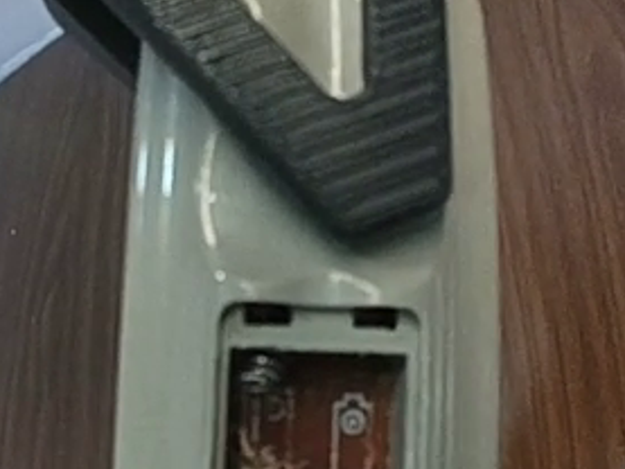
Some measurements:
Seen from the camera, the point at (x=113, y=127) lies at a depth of 54.5 centimeters.
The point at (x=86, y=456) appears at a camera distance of 41.3 centimeters.
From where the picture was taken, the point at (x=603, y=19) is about 33.5 centimeters away.
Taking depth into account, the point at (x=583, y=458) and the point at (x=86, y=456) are 28.1 centimeters apart.
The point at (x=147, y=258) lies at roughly 9.2 centimeters from the camera.
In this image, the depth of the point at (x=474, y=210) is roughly 9.3 centimeters.
